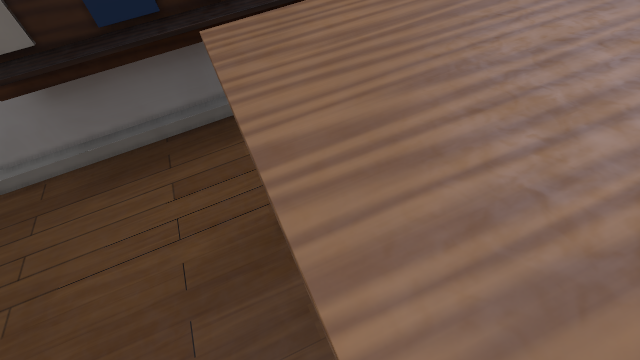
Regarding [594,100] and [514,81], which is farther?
[514,81]

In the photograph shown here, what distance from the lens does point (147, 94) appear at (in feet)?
5.801

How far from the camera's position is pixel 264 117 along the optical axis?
0.463 m

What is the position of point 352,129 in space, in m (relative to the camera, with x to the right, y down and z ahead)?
(0.041, -0.063, 0.417)

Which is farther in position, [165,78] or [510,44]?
[165,78]

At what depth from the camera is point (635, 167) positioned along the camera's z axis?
1.038ft

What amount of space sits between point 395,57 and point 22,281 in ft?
5.290

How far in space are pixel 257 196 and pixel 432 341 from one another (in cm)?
126.1

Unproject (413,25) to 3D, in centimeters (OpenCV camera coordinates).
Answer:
(16.9, -28.0, 60.3)

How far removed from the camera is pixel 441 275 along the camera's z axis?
0.882ft

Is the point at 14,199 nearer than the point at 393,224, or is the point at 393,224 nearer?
the point at 393,224

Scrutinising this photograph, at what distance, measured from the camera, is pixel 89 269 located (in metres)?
1.299

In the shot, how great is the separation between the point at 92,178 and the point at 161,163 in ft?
1.171

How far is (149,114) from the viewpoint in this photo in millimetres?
1838

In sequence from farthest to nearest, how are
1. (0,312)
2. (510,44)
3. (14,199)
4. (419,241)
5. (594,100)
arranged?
(14,199) > (0,312) > (510,44) > (594,100) > (419,241)

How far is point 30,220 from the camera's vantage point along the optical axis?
1542 millimetres

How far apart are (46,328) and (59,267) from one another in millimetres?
260

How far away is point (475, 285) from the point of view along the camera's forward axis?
0.851 feet

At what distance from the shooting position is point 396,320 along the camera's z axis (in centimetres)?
24.9

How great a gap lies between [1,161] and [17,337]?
3.382 ft

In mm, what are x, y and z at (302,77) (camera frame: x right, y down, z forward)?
(-28, -162, 527)

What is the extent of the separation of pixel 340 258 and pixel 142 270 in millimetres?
1220

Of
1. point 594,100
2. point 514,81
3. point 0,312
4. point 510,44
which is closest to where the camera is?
point 594,100
